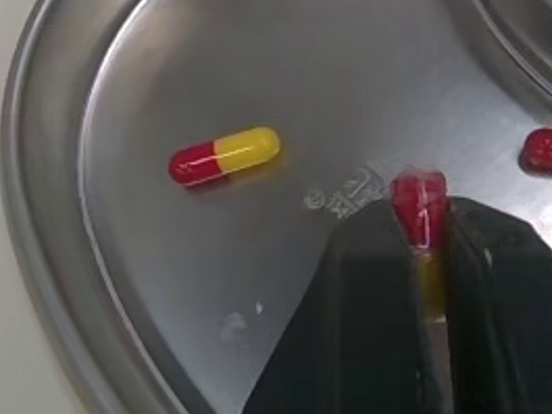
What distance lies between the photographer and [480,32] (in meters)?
0.162

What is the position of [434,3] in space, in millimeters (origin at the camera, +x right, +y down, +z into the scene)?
(33, -43, 168)

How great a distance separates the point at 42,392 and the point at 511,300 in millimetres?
120

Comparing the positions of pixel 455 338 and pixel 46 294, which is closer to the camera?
pixel 455 338

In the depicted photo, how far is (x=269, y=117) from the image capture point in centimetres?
17.4

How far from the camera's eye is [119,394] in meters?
0.150

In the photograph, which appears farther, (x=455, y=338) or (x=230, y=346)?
(x=230, y=346)

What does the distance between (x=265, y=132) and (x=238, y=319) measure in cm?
3.7

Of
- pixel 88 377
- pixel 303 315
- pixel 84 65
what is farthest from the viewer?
pixel 84 65

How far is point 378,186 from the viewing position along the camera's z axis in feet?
0.534

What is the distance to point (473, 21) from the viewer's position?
0.533ft

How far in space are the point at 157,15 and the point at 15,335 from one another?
7.5 cm

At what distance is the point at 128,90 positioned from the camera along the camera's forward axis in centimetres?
18.3

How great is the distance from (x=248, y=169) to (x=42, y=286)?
0.046 meters

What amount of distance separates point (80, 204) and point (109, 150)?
0.014 meters

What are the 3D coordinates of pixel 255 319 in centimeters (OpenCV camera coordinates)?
(-0.3, 2.1, 16.1)

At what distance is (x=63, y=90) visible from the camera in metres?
0.177

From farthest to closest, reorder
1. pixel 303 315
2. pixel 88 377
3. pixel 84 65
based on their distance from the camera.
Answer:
pixel 84 65
pixel 88 377
pixel 303 315

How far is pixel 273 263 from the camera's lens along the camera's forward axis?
0.164 meters

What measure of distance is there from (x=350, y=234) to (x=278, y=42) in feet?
0.319

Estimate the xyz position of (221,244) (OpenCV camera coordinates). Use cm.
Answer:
(-1.0, 0.7, 16.7)

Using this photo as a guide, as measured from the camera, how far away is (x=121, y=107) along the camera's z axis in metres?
0.182

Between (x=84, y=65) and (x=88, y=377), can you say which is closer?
(x=88, y=377)
